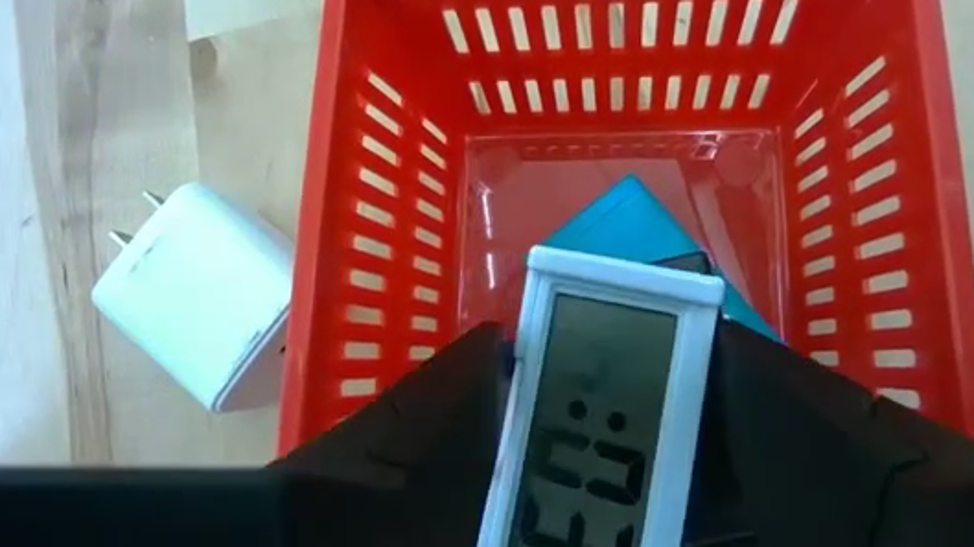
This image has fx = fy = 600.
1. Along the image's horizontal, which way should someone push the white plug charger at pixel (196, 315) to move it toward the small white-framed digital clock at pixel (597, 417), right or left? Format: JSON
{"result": "right"}
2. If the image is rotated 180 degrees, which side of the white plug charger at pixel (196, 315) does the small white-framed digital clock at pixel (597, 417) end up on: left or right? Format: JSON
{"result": "left"}
